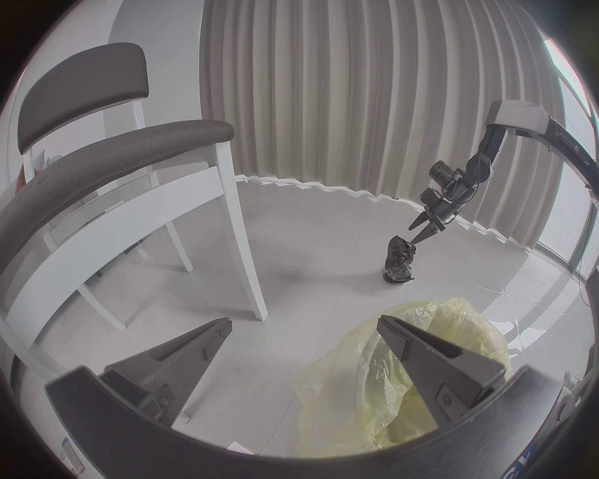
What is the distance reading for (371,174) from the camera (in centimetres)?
118.1

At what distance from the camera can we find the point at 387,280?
54.1 centimetres

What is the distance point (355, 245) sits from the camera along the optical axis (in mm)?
732

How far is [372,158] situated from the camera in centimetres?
111.6

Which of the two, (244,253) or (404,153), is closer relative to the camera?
(244,253)

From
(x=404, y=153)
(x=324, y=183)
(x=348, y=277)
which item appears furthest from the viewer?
(x=324, y=183)

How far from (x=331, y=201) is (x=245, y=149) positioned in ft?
3.51

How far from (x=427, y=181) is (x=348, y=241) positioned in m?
0.90

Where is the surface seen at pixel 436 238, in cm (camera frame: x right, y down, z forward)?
(79.4, -0.8, 77.5)

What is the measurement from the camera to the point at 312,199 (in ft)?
3.87

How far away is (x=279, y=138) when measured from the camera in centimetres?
129.2

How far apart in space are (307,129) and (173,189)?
132.8 cm

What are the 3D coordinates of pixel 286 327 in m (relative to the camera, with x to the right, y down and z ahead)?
(-0.037, 0.248, 0.427)

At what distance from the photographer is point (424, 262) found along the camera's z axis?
24.73 inches

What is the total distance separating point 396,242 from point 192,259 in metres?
0.80

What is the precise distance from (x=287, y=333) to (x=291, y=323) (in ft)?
0.11

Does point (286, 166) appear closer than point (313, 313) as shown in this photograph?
No

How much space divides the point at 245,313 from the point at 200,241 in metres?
0.50

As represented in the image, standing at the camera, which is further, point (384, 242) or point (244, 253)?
point (384, 242)

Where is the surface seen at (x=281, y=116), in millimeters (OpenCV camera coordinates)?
(-153, -1055, 1184)

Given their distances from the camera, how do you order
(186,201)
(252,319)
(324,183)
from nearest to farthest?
1. (186,201)
2. (252,319)
3. (324,183)

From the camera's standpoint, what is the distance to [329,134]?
43.40 inches

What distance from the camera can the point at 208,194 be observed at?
19.9cm
